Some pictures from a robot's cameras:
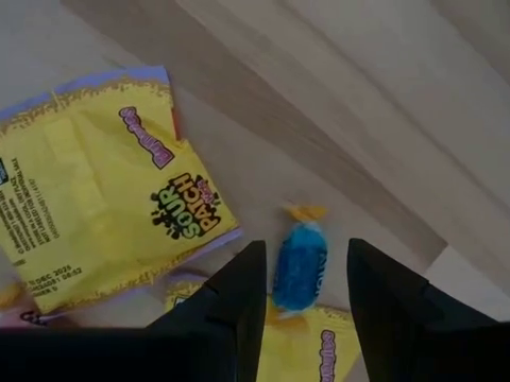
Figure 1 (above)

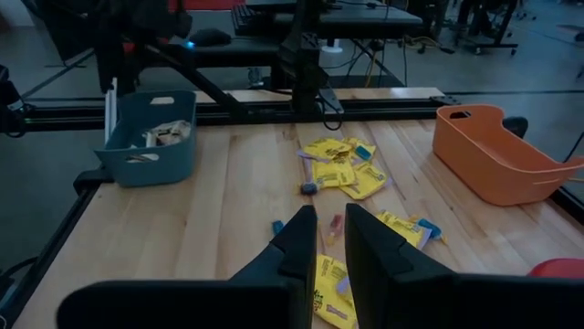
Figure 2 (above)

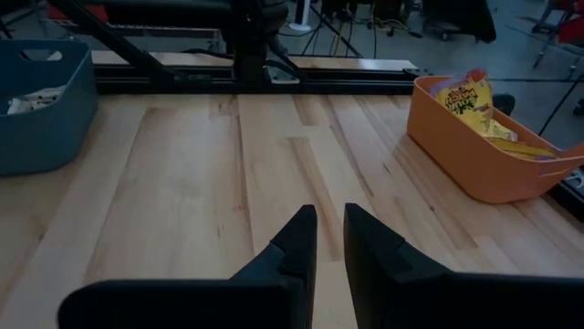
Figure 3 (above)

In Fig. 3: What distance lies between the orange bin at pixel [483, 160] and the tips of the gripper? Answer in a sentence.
Measured at the fingertips, my distance to the orange bin at pixel [483, 160] is 295 millimeters.
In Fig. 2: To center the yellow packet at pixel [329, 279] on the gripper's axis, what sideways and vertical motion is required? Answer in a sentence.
To aim the arm at the yellow packet at pixel [329, 279], jog it 29 millimeters to the right and 184 millimeters down.
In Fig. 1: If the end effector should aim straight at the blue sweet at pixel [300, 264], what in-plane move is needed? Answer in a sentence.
The in-plane displacement between the gripper axis and the blue sweet at pixel [300, 264] amounts to 2 millimeters to the right and 16 millimeters down.
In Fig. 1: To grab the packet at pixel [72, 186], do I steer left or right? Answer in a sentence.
Compared with the jaws, the packet at pixel [72, 186] is off to the left.
